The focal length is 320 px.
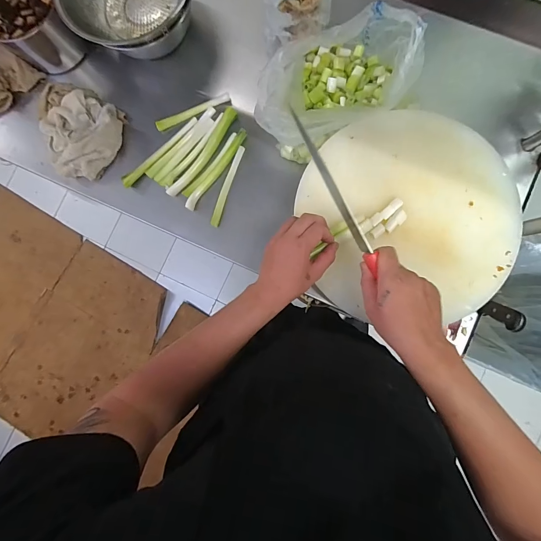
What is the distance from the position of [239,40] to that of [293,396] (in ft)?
2.464

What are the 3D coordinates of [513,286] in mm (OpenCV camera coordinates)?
(766, 47, 994)

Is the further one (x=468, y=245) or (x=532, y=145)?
(x=532, y=145)

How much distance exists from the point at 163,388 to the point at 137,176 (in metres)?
0.444

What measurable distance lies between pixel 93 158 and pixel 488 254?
749mm

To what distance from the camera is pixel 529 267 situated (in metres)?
0.847

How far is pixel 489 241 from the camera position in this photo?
0.501 meters

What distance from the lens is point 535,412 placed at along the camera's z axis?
1385mm

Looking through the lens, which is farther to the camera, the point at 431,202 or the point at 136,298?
the point at 136,298

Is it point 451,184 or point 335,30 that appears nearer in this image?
point 451,184

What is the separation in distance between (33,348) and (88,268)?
0.451m

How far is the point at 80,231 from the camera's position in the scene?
155.4 cm

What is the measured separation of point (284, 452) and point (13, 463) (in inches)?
9.73

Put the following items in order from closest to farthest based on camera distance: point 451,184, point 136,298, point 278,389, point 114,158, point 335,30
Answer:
point 278,389 → point 451,184 → point 335,30 → point 114,158 → point 136,298

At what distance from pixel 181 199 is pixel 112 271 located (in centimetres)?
110.3

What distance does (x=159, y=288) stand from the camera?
1.543m

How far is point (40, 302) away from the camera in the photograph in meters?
1.644

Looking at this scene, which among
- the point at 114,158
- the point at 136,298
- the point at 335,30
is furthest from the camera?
the point at 136,298

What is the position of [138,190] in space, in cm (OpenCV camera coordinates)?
(-27.2, -16.7, 66.3)

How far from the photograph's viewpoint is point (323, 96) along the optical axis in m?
0.598

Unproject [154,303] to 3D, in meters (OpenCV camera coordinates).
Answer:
(-0.547, 0.149, 1.556)

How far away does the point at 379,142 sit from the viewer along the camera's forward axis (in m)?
0.522

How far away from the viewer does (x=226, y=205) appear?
25.82 inches
